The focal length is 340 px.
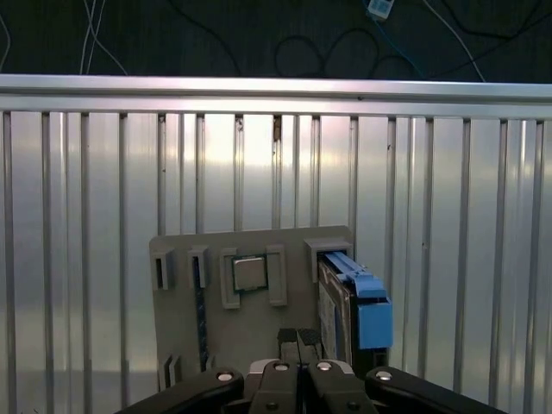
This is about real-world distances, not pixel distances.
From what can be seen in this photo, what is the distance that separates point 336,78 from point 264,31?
0.973ft

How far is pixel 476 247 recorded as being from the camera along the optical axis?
0.362 meters

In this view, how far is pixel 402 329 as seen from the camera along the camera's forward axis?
36.4cm

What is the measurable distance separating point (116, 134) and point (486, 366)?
466 millimetres

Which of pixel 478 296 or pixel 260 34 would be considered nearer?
pixel 478 296

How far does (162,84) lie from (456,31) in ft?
4.050

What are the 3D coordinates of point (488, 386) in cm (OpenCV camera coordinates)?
(23.2, 19.0, 36.7)

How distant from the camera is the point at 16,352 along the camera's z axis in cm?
35.8

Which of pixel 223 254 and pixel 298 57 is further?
pixel 298 57

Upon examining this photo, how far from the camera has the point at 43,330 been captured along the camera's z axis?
0.357 m

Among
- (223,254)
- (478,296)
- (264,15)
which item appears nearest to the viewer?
(223,254)

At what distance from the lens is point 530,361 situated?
37.0cm

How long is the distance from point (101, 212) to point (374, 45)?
1140 mm

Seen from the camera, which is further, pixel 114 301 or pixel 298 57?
pixel 298 57

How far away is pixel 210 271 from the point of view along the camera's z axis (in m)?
0.347

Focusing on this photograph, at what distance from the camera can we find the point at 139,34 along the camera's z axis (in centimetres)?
117.0

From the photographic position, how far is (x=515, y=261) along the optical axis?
36.3cm

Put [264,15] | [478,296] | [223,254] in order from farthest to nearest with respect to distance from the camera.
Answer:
1. [264,15]
2. [478,296]
3. [223,254]

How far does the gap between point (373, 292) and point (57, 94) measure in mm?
367

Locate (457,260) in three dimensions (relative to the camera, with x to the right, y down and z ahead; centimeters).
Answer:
(19.5, 5.1, 36.2)

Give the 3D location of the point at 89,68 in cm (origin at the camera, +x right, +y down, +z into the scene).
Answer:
(-64.4, -49.9, 117.5)

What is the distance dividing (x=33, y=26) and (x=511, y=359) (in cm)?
158.1

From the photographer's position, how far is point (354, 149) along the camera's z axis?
0.362 meters
